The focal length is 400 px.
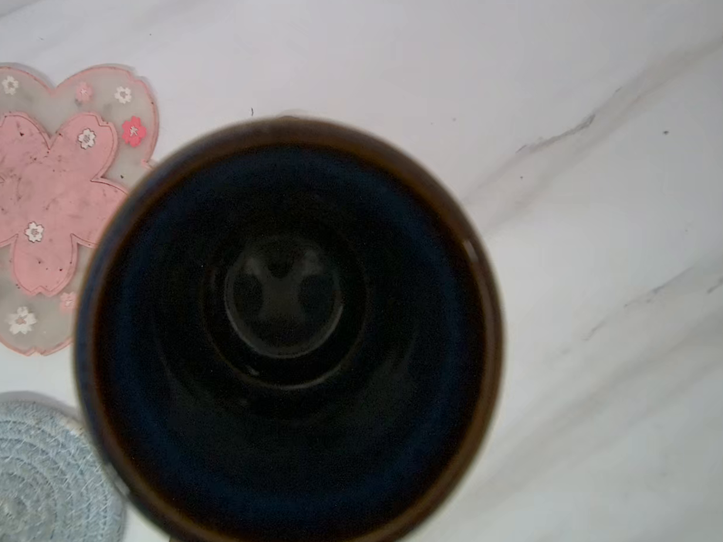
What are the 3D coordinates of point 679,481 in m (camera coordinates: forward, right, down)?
(0.249, 0.158, 0.102)

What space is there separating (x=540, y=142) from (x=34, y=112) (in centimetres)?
29.0

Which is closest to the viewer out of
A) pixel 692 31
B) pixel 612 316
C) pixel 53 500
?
pixel 53 500

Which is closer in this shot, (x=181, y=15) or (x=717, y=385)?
(x=181, y=15)

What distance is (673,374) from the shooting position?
254 mm

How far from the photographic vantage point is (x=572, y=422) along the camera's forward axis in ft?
0.785

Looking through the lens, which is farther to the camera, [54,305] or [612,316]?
[612,316]

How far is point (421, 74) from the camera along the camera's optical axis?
24.2 cm

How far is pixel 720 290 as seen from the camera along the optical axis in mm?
266

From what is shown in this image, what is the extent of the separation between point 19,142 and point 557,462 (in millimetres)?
334

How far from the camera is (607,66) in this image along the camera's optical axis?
0.268 meters

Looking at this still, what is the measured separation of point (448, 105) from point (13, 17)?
0.855ft

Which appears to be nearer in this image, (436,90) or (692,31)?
(436,90)

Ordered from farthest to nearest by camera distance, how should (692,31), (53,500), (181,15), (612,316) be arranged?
(692,31) → (612,316) → (181,15) → (53,500)

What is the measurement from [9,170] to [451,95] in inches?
10.06

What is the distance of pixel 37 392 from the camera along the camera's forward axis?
0.176 meters

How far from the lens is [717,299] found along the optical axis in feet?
0.868

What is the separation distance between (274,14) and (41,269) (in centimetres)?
19.1

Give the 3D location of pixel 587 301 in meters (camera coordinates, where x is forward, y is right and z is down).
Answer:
(0.248, 0.118, 0.015)

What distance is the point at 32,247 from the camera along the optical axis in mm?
180

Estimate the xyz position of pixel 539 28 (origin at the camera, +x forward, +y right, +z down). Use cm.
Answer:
(26.1, 10.1, -13.6)

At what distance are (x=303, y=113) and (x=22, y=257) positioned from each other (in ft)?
0.569

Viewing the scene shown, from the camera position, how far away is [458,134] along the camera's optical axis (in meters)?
0.243
